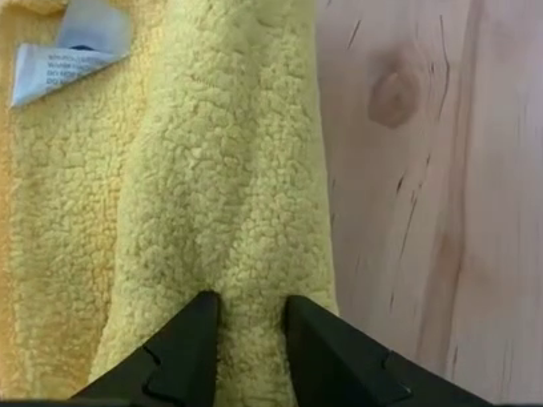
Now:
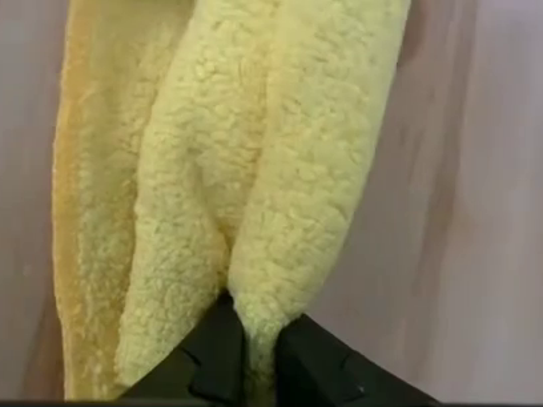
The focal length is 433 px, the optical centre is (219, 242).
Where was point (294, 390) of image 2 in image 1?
on the gripper
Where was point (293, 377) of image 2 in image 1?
on the gripper
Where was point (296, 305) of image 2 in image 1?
moved
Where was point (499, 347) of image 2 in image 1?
out of view
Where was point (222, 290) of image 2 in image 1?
moved
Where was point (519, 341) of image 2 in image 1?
out of view
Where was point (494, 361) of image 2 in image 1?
out of view
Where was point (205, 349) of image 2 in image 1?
on the gripper
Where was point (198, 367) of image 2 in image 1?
on the gripper
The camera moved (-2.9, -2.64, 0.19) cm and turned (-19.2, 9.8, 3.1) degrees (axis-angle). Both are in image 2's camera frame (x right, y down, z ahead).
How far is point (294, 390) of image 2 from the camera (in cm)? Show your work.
Match in image 1: it moves with the camera, so can't triangulate
Estimated depth ≈ 7.5 cm
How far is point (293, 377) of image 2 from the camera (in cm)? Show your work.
Match in image 1: it moves with the camera, so can't triangulate
Estimated depth ≈ 7.5 cm
